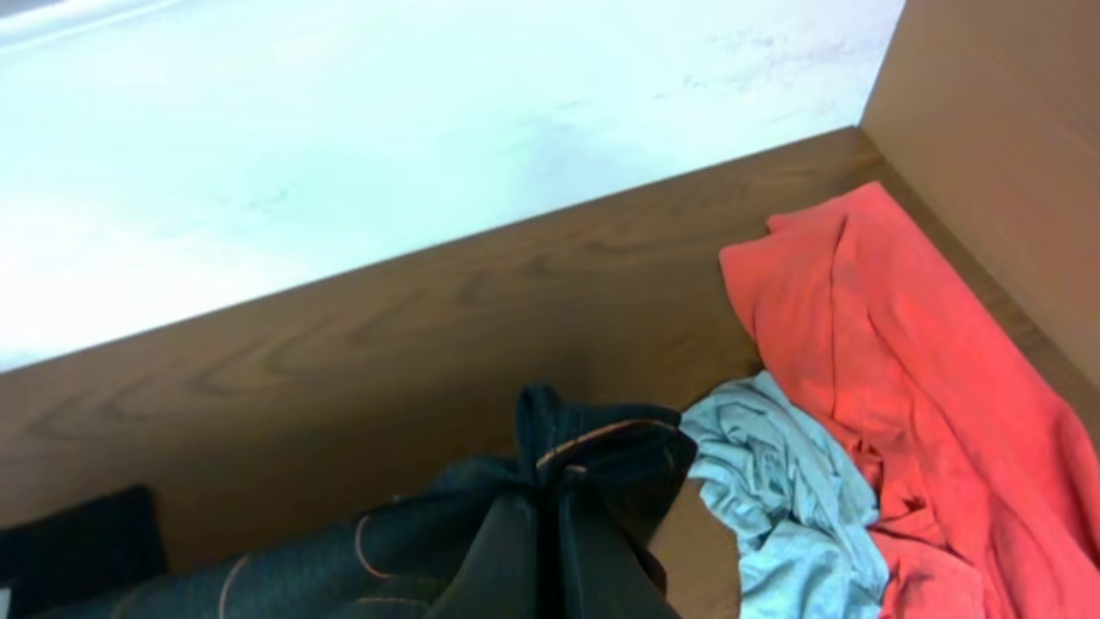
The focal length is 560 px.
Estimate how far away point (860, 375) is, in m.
0.523
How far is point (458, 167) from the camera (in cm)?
62.6
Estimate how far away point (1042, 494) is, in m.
0.450
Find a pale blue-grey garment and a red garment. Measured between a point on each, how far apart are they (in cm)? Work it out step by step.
Pale blue-grey garment: at (788, 492), depth ≈ 47.3 cm
Red garment: at (891, 358), depth ≈ 53.1 cm
Gap across the image ≈ 16.6 cm
Depth gap = 53.1 - 47.3 = 5.8 cm
Straight-line distance = √(gap across the image² + depth gap²) = √(16.6² + 5.8²) = 17.6 cm
